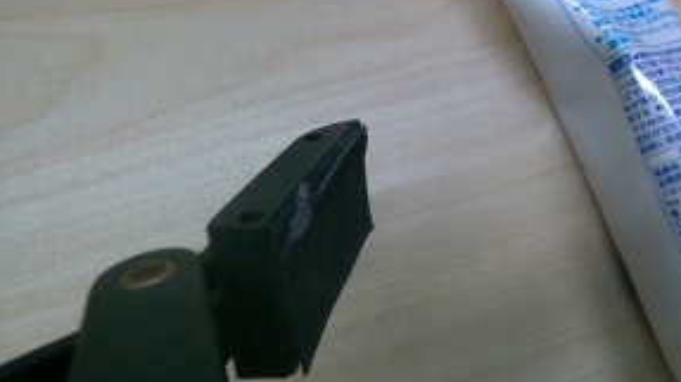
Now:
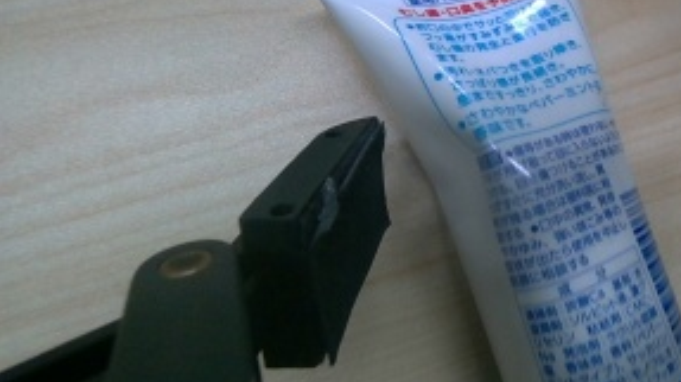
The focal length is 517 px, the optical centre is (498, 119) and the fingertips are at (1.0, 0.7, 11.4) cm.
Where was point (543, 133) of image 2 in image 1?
[654, 48]
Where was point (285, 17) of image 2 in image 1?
out of view
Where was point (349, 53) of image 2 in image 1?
[492, 10]
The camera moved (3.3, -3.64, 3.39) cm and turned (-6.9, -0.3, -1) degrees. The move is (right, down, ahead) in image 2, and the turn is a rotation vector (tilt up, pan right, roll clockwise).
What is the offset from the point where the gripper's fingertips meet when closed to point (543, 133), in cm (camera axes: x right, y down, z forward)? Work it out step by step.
In image 1: (654, 48)
Lens distortion: small
With the camera's turn undone = (654, 48) rotated by (6.9, 0.3, 1) degrees = (663, -14)
Shift in y = -14 - 133 = -147 px
Pixels from centre = -14 - 119 = -133 px
Depth = (focal length × move down - pixels from centre × move ahead) / shift = (517 × (-3.64) - (-133) × 3.39) / (-147) = (-1881.88 - (-450.87)) / (-147) = -1431.01 / (-147) = 9.7 cm
Right of the camera = (x - centre x) × depth / focal length = (543 - 498) × 9.7 / 517 = 0.8 cm
Down from the camera = (y - centre y) × depth / focal length = (133 - 119) × 9.7 / 517 = 0.3 cm
Offset = (right, down, depth) - fingertips = (0.8, 0.3, 9.7) - (1.0, 0.7, 11.4) = (-0.2, -0.4, -1.7) cm
Between the fingers? yes
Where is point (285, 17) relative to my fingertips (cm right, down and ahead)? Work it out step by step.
In image 1: out of view, so can't triangulate
Depth ≈ 11.9 cm
Right of the camera = (x - centre x) × depth / focal length = (285 - 498) × 11.9 / 517 = -4.9 cm
Down from the camera = (y - centre y) × depth / focal length = (17 - 119) × 11.9 / 517 = -2.3 cm
Offset = (right, down, depth) - fingertips = (-4.9, -2.3, 11.9) - (1.0, 0.7, 11.4) = (-5.9, -3.0, 0.5) cm
Between the fingers? no
